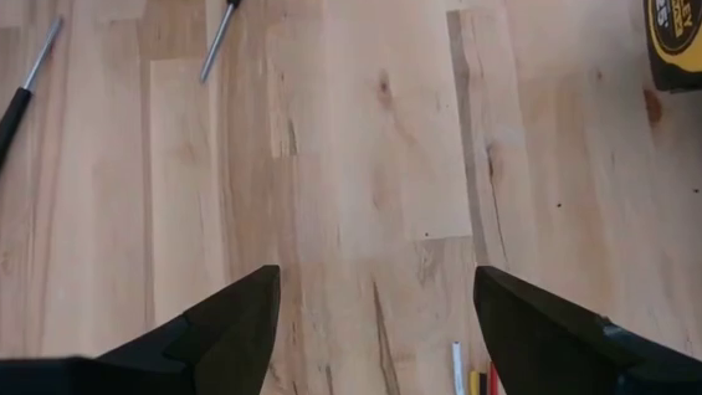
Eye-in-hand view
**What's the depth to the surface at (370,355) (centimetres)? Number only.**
26

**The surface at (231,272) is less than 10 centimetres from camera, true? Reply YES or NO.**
NO

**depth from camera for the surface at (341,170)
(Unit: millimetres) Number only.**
281

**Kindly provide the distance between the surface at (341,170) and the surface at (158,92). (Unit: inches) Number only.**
6

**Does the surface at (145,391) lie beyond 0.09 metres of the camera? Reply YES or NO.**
NO

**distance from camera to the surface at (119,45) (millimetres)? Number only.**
296

